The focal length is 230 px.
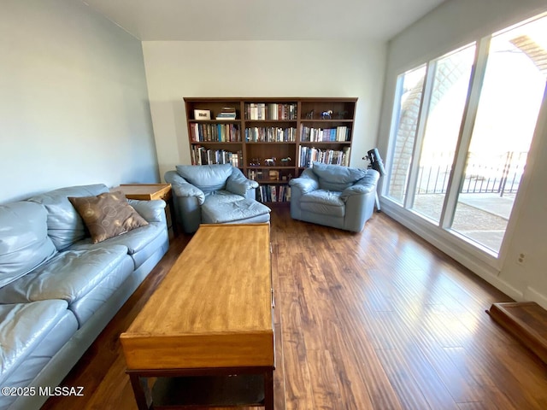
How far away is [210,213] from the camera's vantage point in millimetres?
2590

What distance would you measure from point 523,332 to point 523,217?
0.88m

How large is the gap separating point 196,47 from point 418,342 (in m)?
4.40

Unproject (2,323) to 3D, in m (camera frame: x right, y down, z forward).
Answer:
(-1.21, 0.53, 1.03)

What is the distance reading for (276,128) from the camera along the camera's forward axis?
147 inches

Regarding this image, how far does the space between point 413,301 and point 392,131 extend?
278 cm

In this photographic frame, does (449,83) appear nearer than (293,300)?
No

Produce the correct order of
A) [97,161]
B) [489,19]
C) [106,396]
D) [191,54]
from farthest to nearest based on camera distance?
1. [191,54]
2. [97,161]
3. [489,19]
4. [106,396]

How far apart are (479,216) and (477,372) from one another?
2.67 meters

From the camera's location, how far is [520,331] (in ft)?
4.72

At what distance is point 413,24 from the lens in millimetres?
2955

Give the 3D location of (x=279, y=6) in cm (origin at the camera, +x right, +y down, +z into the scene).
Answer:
(6, -218, 253)

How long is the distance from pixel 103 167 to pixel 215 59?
90.8 inches

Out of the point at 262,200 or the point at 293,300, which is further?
the point at 262,200

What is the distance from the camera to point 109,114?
2.77 meters

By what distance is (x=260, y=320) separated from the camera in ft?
3.30

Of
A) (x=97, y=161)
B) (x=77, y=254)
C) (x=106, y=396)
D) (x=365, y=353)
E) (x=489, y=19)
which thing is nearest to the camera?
(x=106, y=396)

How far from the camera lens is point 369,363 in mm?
1311

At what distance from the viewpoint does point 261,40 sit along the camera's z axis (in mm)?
3496

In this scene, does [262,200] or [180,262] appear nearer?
[180,262]

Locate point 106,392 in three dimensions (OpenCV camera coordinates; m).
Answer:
(-0.85, 0.95, 1.17)

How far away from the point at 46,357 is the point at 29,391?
0.41ft

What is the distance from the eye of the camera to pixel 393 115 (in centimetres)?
355
